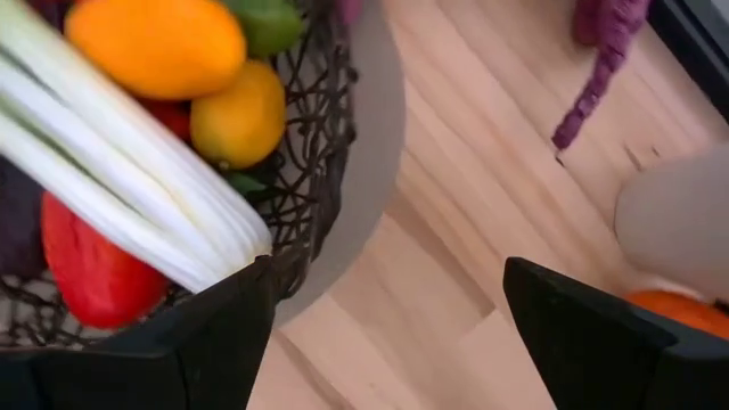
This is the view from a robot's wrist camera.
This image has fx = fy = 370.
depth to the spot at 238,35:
7.2 in
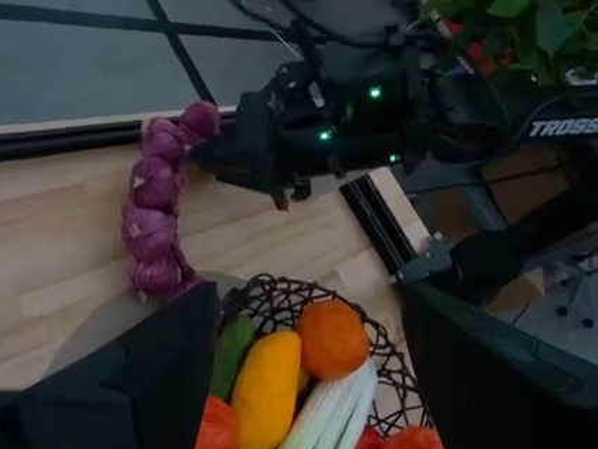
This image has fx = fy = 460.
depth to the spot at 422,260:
30.6 in
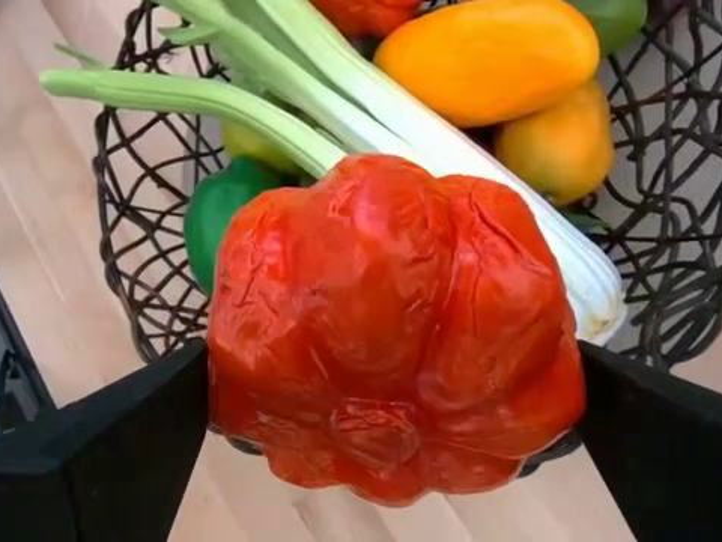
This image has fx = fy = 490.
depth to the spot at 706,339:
6.5 in
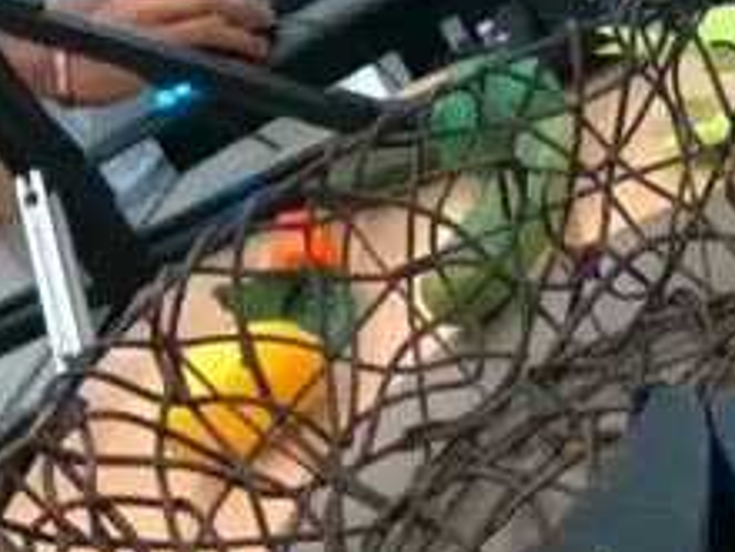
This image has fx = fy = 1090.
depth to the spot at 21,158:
31.0 in
